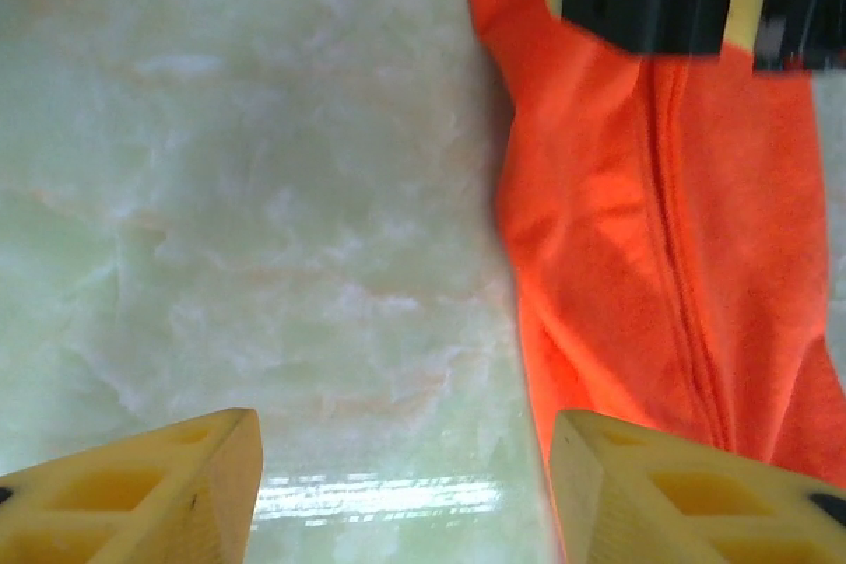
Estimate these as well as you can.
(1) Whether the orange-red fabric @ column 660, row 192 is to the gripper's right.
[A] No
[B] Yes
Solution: [B] Yes
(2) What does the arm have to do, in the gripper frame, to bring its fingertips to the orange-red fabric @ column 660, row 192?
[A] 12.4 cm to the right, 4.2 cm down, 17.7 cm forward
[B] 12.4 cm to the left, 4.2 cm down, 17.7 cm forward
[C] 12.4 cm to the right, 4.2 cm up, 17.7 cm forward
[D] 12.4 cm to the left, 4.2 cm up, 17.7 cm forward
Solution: [A] 12.4 cm to the right, 4.2 cm down, 17.7 cm forward
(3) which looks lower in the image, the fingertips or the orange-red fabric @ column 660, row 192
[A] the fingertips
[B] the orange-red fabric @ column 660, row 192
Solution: [A] the fingertips
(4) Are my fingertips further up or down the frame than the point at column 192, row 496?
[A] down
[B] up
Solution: [B] up
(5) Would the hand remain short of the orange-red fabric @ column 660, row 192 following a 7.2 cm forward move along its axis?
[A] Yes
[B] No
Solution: [A] Yes
